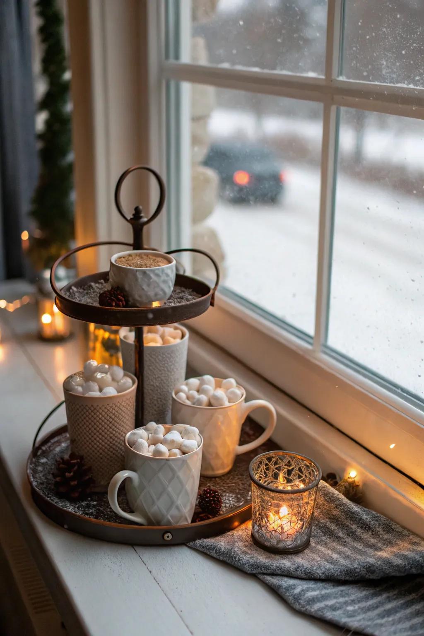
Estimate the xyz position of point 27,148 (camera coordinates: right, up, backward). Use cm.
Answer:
(-51, 46, -193)

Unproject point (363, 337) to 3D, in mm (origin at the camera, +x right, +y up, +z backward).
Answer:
(220, -29, -1020)

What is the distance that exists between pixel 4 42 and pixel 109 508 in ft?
4.43

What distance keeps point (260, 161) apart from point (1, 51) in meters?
0.94

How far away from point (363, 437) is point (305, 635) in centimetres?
33

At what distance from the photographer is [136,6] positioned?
1.42 m

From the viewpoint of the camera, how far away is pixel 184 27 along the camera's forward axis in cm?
136

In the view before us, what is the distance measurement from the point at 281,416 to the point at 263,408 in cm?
6

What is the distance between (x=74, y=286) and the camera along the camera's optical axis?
964 mm

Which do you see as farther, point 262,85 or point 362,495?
point 262,85

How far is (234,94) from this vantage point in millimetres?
1245

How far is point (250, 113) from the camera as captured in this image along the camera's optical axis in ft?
3.98

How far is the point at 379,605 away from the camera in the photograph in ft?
2.52

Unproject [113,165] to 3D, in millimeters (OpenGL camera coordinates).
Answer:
(-210, 324, -1497)

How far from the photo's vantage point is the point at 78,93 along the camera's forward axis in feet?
4.89

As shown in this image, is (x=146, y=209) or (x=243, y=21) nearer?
(x=243, y=21)

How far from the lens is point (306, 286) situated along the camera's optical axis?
3.80ft

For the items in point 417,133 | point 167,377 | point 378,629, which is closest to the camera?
point 378,629

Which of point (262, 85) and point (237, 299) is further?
point (237, 299)

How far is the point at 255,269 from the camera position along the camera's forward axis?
131 centimetres

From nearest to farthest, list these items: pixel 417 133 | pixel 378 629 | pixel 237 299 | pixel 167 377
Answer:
1. pixel 378 629
2. pixel 417 133
3. pixel 167 377
4. pixel 237 299

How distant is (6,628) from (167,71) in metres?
1.12

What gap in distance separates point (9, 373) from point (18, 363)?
0.05 m
